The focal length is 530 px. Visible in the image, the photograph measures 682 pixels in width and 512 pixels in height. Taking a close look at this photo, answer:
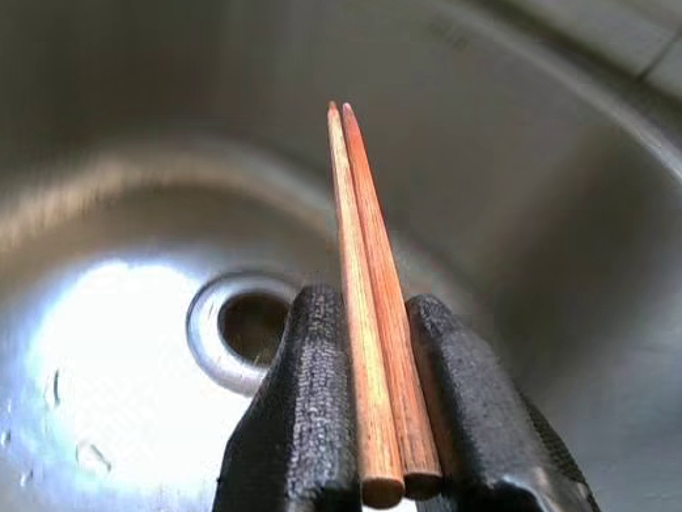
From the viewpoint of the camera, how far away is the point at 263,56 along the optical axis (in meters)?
0.381

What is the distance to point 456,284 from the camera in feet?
1.335

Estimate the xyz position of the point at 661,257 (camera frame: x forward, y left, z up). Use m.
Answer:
(0.283, -0.167, -0.001)

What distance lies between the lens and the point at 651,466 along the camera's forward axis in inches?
9.44

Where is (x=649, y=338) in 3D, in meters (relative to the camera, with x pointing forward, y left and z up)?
(0.277, -0.158, -0.042)

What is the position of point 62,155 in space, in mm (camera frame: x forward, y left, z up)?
(363, 191, 69)

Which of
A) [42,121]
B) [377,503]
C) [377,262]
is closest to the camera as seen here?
[377,503]

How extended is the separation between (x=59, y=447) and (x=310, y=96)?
0.281 m

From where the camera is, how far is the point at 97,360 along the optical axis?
326 millimetres

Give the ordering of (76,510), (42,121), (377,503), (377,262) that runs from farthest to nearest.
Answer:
(42,121) → (76,510) → (377,262) → (377,503)

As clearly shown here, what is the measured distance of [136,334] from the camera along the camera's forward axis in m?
0.343

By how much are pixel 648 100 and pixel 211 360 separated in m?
0.309

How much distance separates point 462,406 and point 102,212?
37.0 centimetres

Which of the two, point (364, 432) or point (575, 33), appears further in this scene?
point (575, 33)

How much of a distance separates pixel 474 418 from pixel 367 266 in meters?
0.048

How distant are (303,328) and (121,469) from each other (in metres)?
0.266

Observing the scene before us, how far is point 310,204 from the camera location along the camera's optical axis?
1.431 ft

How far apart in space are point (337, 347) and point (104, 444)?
27.6 cm

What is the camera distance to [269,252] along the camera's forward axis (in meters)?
0.412

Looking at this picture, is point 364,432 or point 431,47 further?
point 431,47

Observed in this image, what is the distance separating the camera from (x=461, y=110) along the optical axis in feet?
1.148

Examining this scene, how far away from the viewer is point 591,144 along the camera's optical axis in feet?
1.023

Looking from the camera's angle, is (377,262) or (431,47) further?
(431,47)
